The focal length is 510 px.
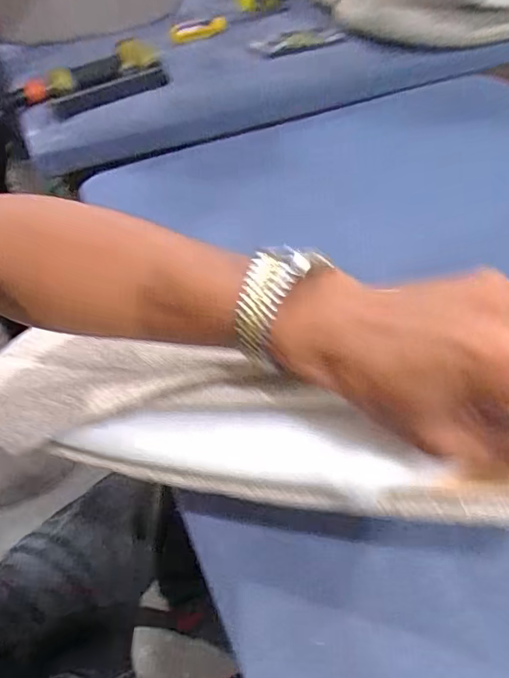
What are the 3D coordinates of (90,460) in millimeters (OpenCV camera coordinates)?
(-106, 78, 326)

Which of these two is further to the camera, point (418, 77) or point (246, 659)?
point (418, 77)

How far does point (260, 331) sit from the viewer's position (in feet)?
0.782

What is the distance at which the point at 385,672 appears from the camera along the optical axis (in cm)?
29.1

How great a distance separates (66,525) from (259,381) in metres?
0.421

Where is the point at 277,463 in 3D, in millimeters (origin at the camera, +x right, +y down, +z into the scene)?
(12, 68, 276)

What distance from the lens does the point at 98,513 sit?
607 millimetres

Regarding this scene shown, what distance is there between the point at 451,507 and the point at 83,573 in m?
0.442

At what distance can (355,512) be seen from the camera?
0.878 feet

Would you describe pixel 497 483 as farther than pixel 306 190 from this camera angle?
No

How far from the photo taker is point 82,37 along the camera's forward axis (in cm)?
100.0

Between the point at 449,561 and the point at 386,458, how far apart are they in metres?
0.129

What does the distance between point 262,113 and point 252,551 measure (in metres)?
0.717

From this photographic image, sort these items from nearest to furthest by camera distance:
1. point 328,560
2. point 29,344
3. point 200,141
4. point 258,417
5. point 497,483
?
1. point 497,483
2. point 258,417
3. point 328,560
4. point 29,344
5. point 200,141

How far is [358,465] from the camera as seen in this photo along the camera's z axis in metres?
0.257

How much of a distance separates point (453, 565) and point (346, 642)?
84 millimetres

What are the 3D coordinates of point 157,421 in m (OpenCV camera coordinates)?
(-0.058, 0.050, 0.304)

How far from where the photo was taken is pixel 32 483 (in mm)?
1302

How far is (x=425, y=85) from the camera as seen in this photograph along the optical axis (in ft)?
2.841

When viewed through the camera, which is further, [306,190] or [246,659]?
[306,190]

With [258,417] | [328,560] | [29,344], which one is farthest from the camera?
[29,344]

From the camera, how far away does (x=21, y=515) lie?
1161 mm

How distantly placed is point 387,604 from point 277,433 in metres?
0.138
